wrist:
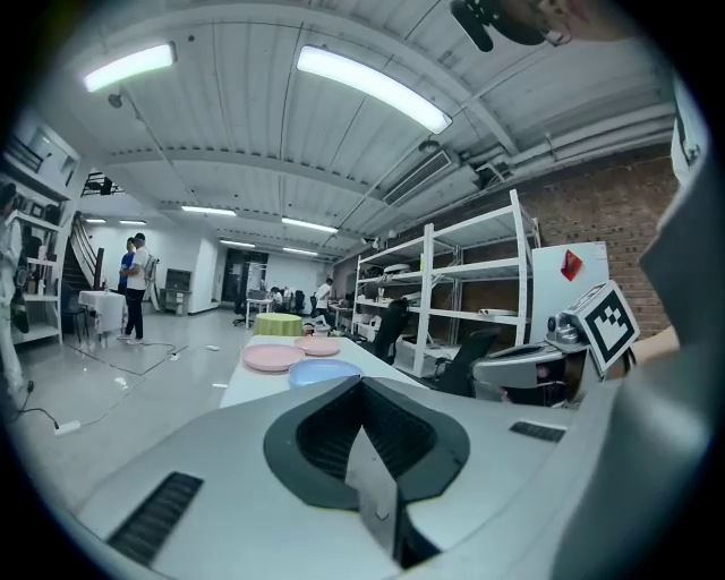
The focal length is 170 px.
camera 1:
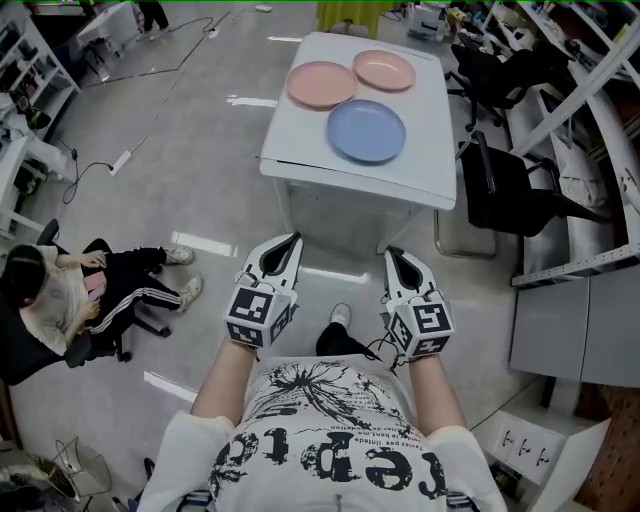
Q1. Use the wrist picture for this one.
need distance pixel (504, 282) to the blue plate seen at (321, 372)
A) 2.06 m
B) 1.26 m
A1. A

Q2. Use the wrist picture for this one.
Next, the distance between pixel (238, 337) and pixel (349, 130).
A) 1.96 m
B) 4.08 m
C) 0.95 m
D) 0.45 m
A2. B

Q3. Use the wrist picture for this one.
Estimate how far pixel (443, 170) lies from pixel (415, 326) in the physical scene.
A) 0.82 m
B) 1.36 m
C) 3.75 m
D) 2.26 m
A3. D

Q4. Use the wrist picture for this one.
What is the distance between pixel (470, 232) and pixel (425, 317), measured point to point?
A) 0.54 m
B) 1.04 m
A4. B

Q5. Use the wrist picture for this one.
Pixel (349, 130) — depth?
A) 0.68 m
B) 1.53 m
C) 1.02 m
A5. B

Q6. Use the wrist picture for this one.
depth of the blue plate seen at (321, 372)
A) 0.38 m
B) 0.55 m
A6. B

